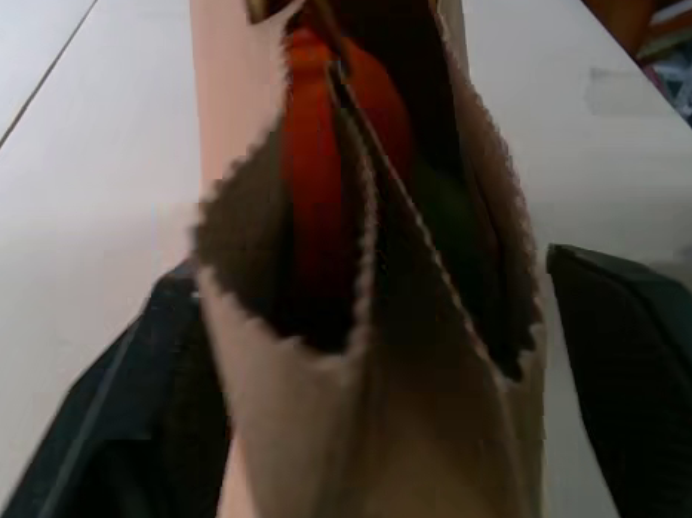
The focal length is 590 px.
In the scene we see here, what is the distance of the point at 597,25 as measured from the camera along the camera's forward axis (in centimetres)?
45.0

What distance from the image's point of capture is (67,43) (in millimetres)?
357

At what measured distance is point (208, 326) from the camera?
0.229ft

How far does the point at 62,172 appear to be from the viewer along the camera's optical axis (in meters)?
0.27

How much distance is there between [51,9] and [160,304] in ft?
1.32

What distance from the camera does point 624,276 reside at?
0.255ft

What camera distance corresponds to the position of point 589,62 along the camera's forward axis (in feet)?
1.31

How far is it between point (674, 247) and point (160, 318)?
0.845ft

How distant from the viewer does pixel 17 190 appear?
257mm

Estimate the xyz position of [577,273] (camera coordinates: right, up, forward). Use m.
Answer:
(0.034, -0.002, 0.087)

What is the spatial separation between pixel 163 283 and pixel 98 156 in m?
0.23

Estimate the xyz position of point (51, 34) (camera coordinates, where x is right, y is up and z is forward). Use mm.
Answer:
(-188, 144, 360)

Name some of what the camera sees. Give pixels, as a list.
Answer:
- orange plush toy [319,153]
- green plush toy [452,218]

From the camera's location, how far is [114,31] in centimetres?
37.2

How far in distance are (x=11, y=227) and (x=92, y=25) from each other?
196mm
